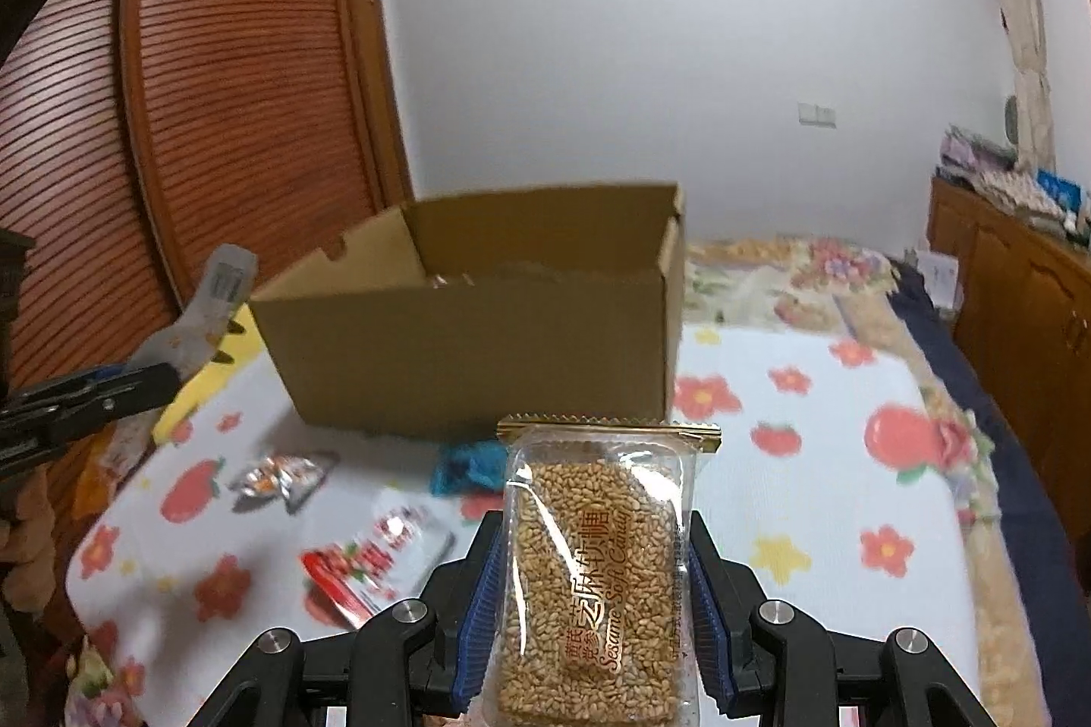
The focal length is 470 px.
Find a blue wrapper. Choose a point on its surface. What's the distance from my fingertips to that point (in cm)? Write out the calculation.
Where the fingertips would meet: at (594, 531), depth ≈ 12.9 cm
Blue wrapper: at (471, 470), depth ≈ 27.0 cm
Forward = object depth − fingertip depth = 27.0 − 12.9 = 14.1 cm
Right of the fingertips ≈ -7.2 cm
Down from the fingertips ≈ 0.4 cm
Total distance = √(forward² + right² + down²) = √(14.1² + (-7.2)² + 0.4²) = 15.8 cm
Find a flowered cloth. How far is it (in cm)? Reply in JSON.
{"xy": [831, 508], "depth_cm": 23.6}
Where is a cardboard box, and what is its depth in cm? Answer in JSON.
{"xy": [482, 357], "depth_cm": 25.8}
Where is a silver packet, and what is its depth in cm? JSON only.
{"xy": [281, 482], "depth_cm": 27.2}
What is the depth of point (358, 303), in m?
0.25
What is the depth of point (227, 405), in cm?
38.8
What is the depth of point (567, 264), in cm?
45.5
